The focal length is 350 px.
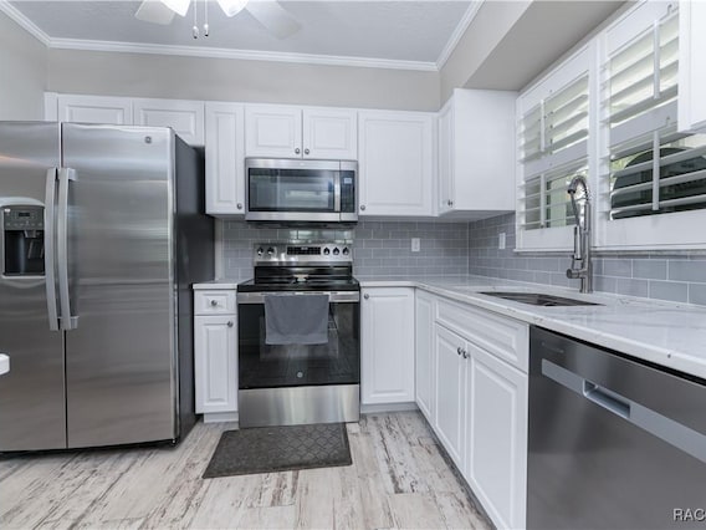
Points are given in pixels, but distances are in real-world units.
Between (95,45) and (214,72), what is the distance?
0.79 m

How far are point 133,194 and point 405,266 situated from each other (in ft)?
6.32

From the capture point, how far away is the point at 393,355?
2423 mm

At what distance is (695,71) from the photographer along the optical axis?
30.6 inches

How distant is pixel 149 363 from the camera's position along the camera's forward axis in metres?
2.02

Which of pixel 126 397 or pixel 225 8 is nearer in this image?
pixel 225 8

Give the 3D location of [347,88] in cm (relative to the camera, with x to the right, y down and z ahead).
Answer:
(-4, -131, 264)

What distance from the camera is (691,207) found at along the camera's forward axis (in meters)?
1.18

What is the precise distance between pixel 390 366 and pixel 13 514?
195 centimetres

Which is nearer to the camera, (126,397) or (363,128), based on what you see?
(126,397)

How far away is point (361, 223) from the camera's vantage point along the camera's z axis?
9.48 feet

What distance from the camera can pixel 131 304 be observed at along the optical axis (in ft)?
6.50

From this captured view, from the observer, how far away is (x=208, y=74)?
2565mm

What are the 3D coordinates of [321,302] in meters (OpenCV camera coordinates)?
(-0.20, 0.24, 2.26)

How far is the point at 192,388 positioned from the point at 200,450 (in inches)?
15.7

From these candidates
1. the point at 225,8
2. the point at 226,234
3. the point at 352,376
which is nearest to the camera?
the point at 225,8

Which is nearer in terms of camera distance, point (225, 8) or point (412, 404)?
point (225, 8)

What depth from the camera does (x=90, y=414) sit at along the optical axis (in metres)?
2.00

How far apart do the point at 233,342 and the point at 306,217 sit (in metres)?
0.96

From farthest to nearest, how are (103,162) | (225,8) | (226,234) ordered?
(226,234), (103,162), (225,8)

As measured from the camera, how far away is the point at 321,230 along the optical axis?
9.27ft

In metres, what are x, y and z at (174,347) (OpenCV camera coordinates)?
(-1.00, 0.47, 2.05)

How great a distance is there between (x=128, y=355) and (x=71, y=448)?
0.60 m
